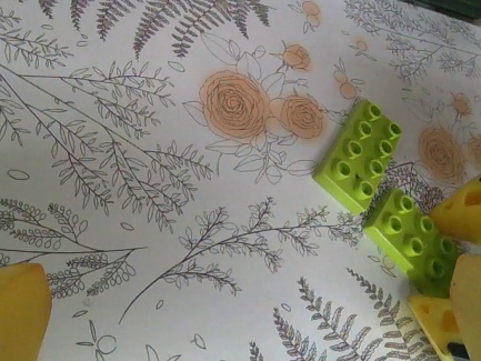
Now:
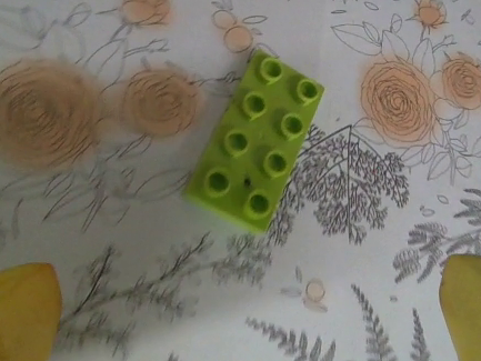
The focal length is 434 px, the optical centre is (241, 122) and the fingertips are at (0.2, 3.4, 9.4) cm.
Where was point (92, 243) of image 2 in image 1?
[260, 192]
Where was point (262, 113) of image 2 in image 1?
[369, 135]
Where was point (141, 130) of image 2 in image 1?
[291, 130]
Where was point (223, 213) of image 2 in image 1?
[343, 192]
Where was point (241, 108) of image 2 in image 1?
[357, 129]
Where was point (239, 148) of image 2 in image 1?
[356, 152]
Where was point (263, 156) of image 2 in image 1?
[369, 161]
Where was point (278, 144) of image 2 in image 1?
[377, 157]
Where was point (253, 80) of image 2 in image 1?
[363, 115]
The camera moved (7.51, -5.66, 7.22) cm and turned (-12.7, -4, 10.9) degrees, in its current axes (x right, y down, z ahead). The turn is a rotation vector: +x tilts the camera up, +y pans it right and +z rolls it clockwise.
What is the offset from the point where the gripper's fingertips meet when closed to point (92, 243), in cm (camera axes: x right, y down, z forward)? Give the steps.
Match in image 1: (260, 192)
Lens distortion: small
Corrected for the turn = (260, 192) rotated by (12.7, 4, -10.9) degrees = (294, 88)
Disparity in x = 294 - 92 = 202 px
Pixels from centre = 294 - 241 = 53 px
Depth = (focal length * move right - pixels from centre * move ahead) / disparity = (434 * 7.51 - 53 * 7.22) / 202 = (3259.34 - 382.66) / 202 = 2876.68 / 202 = 14.2 cm
Right of the camera = (x - centre x) * depth / focal length = (92 - 241) * 14.2 / 434 = -4.9 cm
Down from the camera = (y - centre y) * depth / focal length = (243 - 122) * 14.2 / 434 = 4.0 cm
Offset = (right, down, depth) - fingertips = (-4.9, 4.0, 14.2) - (0.2, 3.4, 9.4) = (-5.1, 0.6, 4.8) cm
Would the fingertips close on that exact spot? no
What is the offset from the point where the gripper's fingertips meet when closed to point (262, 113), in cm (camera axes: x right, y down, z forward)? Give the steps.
Match in image 1: (369, 135)
Lens distortion: small
Corrected for the turn = (369, 135) rotated by (12.7, 4, -10.9) degrees = (397, 9)
Disparity in x = 397 - 262 = 135 px
Pixels from centre = 397 - 241 = 156 px
Depth = (focal length * move right - pixels from centre * move ahead) / disparity = (434 * 7.51 - 156 * 7.22) / 135 = (3259.34 - 1126.32) / 135 = 2133.02 / 135 = 15.8 cm
Right of the camera = (x - centre x) * depth / focal length = (262 - 241) * 15.8 / 434 = 0.8 cm
Down from the camera = (y - centre y) * depth / focal length = (113 - 122) * 15.8 / 434 = -0.3 cm
Offset = (right, down, depth) - fingertips = (0.8, -0.3, 15.8) - (0.2, 3.4, 9.4) = (0.6, -3.7, 6.4) cm
Would the fingertips close on that exact spot? no
